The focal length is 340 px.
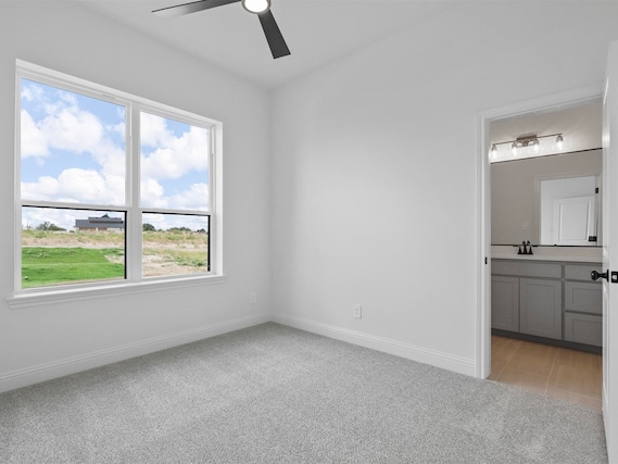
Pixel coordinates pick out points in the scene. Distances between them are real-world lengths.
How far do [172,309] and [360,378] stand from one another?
187cm

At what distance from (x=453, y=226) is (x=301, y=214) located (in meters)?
1.67

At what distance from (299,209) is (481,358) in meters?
2.26

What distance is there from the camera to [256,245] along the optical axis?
13.3ft

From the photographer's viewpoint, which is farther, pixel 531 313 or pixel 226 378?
pixel 531 313

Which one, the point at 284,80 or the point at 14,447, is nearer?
the point at 14,447

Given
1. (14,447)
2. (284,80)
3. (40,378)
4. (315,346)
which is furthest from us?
(284,80)

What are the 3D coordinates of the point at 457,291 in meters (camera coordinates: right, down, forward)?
(1.17, 0.47, 2.74)

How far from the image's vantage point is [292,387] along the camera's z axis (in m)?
2.40

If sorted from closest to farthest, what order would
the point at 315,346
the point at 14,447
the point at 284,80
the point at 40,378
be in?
the point at 14,447 → the point at 40,378 → the point at 315,346 → the point at 284,80

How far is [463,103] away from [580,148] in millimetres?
2128

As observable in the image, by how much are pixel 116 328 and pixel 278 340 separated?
149 centimetres

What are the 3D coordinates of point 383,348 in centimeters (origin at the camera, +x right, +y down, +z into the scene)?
(68, 107, 316)

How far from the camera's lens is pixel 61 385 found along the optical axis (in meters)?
2.36

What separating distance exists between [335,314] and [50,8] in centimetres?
352

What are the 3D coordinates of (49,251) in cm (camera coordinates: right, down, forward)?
(-205, 15, 258)

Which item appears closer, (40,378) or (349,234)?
(40,378)

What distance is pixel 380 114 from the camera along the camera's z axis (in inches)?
126

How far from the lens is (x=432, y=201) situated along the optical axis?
113 inches

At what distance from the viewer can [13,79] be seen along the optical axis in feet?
7.55

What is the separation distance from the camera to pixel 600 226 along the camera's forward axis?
3711mm

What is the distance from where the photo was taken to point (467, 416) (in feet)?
6.75

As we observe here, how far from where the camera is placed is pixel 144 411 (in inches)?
80.4
